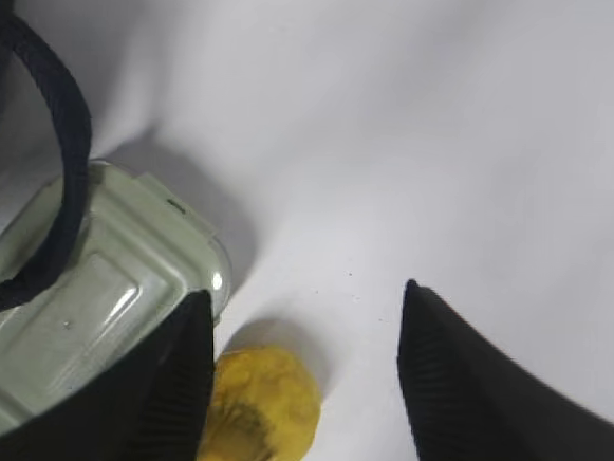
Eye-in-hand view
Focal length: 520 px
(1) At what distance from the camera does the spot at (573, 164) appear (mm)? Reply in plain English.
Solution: 301mm from the camera.
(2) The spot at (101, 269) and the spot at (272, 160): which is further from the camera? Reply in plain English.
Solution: The more distant is the spot at (272, 160).
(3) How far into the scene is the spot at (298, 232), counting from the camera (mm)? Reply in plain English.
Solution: Around 304mm.
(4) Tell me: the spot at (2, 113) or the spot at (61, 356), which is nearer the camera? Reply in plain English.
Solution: the spot at (61, 356)
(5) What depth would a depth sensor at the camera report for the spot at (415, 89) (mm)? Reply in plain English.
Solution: 297mm.
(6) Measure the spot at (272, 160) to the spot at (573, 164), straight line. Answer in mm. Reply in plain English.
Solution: They're about 175mm apart.
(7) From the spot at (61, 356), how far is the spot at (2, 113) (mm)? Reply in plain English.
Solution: The distance is about 148mm.
